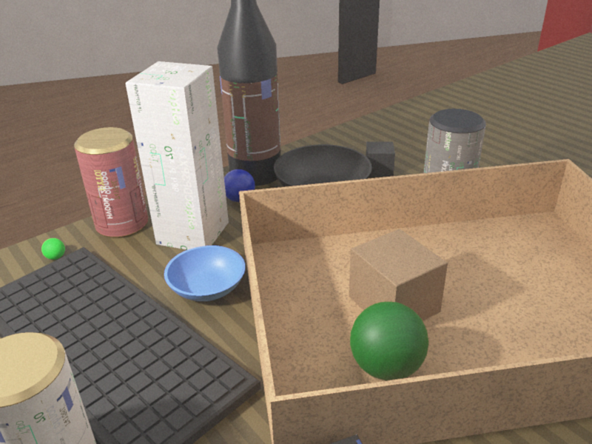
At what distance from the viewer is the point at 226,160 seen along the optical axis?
2738 mm

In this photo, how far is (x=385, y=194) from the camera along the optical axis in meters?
0.70

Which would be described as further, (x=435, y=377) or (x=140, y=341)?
(x=140, y=341)

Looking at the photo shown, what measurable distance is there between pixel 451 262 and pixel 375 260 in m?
0.14

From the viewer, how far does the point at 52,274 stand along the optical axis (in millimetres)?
647

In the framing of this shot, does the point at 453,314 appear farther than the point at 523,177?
No

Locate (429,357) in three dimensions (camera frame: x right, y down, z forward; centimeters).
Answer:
(12.5, 12.6, 55.0)

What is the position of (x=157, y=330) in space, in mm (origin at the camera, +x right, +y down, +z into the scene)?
(-134, 105, 571)

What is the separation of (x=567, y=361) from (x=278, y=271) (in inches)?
12.38

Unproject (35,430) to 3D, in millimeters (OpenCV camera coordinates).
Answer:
(-172, 138, 390)

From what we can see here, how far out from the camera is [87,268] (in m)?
0.66

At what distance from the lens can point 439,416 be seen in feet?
1.51

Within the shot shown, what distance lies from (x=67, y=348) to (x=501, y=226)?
0.51m

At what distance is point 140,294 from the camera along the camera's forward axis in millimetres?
618

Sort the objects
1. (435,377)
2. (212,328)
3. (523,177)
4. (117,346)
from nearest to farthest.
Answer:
(435,377)
(117,346)
(212,328)
(523,177)

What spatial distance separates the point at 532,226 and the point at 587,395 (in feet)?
0.94

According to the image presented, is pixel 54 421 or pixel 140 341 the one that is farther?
pixel 140 341

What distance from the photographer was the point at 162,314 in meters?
0.59

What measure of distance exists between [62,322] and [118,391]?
0.12 metres

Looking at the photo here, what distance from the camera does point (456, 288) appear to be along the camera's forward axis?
0.63 m

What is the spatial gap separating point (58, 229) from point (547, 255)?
0.59 meters

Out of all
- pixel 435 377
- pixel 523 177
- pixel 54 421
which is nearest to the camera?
pixel 54 421

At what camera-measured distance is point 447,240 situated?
2.308ft
